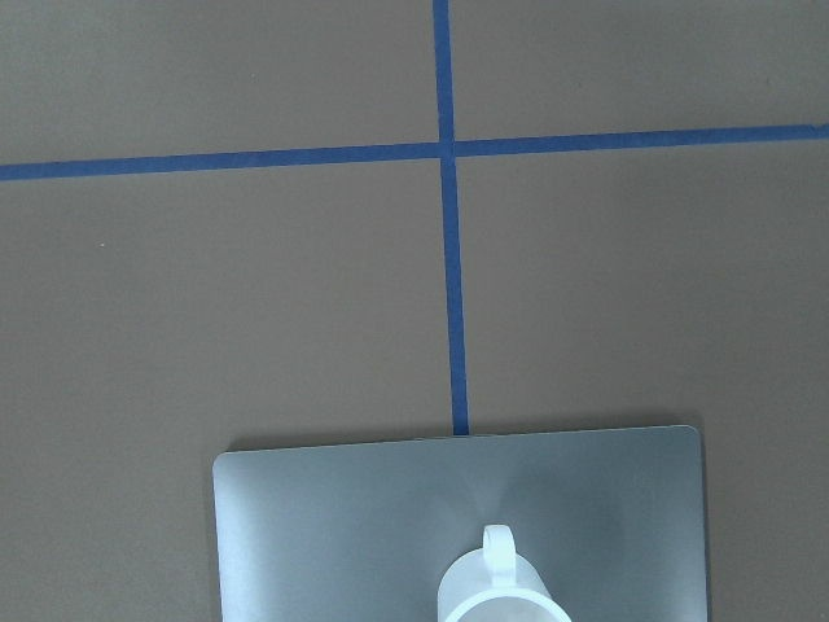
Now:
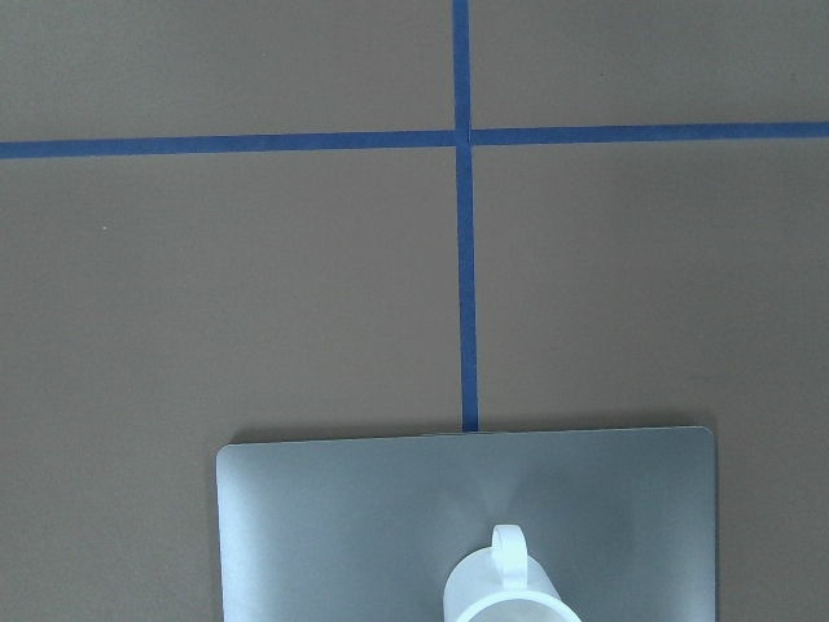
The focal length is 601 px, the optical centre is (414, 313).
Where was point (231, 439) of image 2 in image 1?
[228, 447]
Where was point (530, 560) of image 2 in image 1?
[519, 559]
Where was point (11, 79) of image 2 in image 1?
[11, 104]
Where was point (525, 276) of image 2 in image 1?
[510, 282]
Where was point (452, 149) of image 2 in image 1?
[437, 161]
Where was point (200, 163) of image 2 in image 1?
[193, 180]
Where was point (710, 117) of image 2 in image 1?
[687, 123]
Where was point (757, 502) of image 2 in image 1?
[745, 499]
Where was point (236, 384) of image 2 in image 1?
[231, 393]
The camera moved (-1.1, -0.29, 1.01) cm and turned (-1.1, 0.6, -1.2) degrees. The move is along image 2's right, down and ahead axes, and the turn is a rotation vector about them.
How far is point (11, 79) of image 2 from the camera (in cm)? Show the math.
Same point in image 1: (11, 104)
Lens distortion: small
Without the rotation = (11, 104) rotated by (1.1, -0.6, 1.2) degrees = (4, 81)
Shift in x = 4 - 11 = -7 px, too small to triangulate
Depth by eye: about 36.3 cm
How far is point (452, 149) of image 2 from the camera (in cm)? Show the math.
Same point in image 1: (437, 161)
Lens distortion: small
Without the rotation = (437, 161) rotated by (1.1, -0.6, 1.2) degrees = (434, 149)
Shift in x = 434 - 452 = -18 px
Pixels from centre = 434 - 414 = 20 px
Depth = (focal length * move right - pixels from centre * move ahead) / shift = (601 * (-1.1) - 20 * 1.01) / (-18) = (-661.1 - 20.2) / (-18) = -681.3 / (-18) = 37.8 cm
